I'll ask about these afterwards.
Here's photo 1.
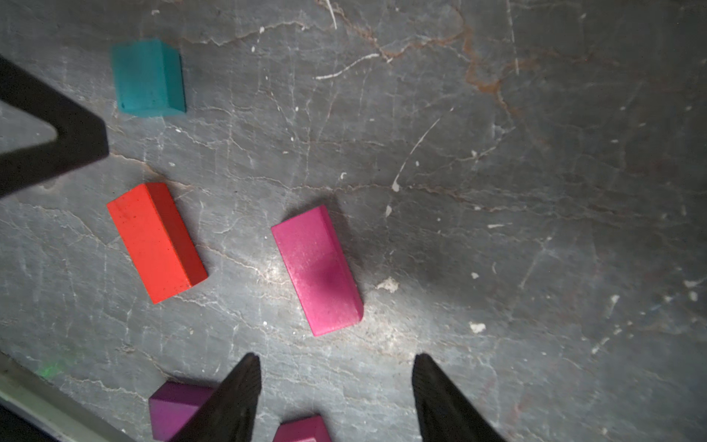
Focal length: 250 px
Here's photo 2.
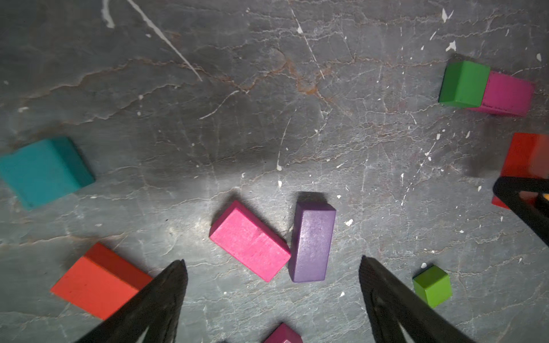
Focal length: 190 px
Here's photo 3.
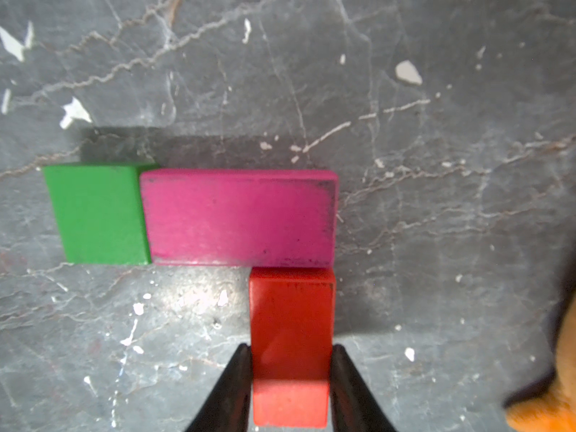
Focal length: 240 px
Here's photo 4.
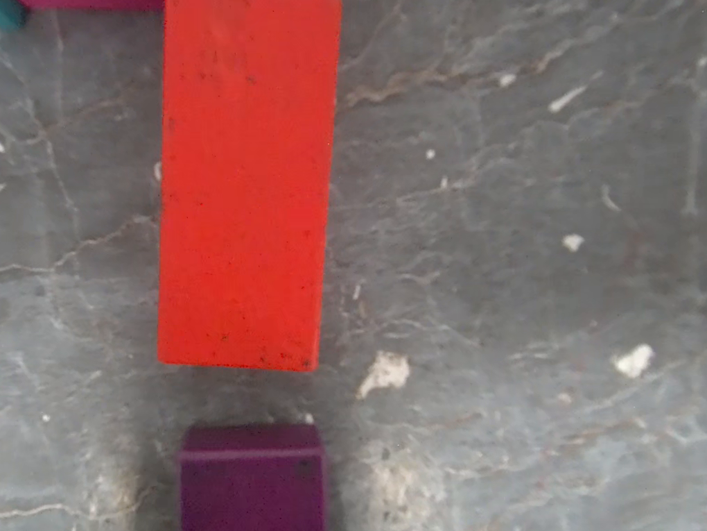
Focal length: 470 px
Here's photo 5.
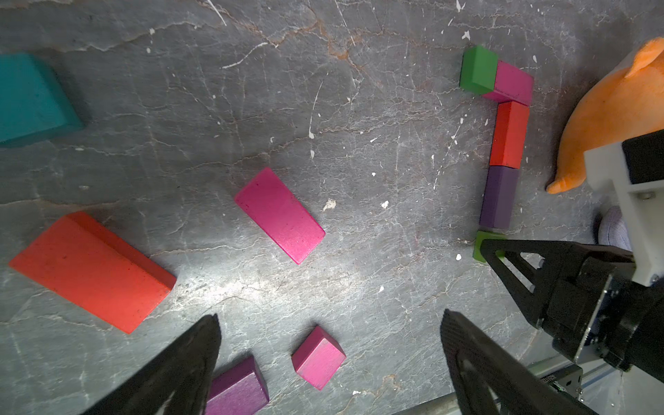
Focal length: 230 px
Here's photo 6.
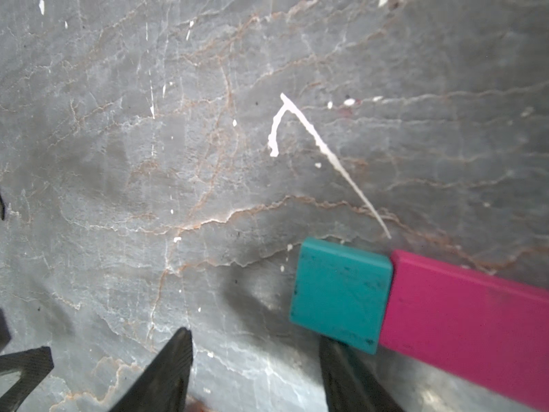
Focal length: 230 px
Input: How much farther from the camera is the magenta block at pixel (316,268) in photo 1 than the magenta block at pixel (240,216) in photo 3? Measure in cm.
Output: 5.2
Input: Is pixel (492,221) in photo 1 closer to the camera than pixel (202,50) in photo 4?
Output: No.
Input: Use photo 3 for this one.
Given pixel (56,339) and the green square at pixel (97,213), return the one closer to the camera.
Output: green square at pixel (97,213)
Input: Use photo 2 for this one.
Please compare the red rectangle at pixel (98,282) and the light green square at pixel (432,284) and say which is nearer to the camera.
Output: red rectangle
